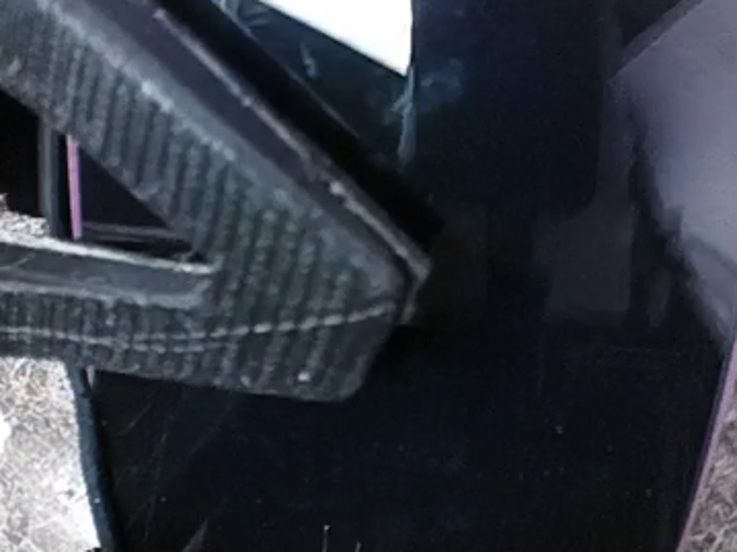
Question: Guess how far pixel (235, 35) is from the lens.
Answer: Approximately 0.063m

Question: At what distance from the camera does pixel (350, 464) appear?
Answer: Approximately 0.081m

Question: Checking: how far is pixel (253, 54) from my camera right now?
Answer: Approximately 0.064m

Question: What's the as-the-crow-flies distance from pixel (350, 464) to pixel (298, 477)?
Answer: Approximately 0.006m

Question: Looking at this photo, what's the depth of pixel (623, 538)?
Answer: Approximately 0.083m

